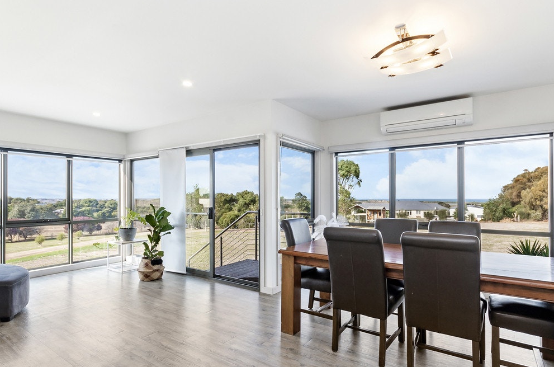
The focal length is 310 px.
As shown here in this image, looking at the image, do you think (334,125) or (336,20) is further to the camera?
(334,125)

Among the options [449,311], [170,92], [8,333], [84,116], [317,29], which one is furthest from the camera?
[84,116]

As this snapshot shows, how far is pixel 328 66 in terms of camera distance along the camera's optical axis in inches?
119

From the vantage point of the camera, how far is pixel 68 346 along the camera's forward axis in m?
2.52

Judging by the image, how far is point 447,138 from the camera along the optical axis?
4.08 meters

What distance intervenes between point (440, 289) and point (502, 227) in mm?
2503

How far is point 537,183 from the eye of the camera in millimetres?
3658

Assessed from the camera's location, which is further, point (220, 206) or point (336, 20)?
point (220, 206)

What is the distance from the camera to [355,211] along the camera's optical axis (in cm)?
493

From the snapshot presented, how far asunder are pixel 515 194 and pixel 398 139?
153 cm

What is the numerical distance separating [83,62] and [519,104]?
15.5 feet

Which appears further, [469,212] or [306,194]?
[306,194]

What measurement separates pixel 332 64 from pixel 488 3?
125 centimetres

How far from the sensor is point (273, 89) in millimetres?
3642

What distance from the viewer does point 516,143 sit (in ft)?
12.4

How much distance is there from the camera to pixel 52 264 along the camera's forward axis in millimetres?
4994

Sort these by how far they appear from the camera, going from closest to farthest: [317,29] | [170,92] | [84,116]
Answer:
[317,29] → [170,92] → [84,116]

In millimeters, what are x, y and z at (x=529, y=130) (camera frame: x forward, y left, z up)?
(3561, -2873, 599)

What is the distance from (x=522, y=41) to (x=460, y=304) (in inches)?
85.1

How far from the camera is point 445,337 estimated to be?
2.74 meters

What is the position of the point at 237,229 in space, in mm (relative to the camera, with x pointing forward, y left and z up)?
(4700, 619, -716)

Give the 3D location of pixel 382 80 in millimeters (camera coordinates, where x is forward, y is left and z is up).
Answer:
(3369, -1136, 1110)

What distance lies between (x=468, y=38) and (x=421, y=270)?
1.88 meters
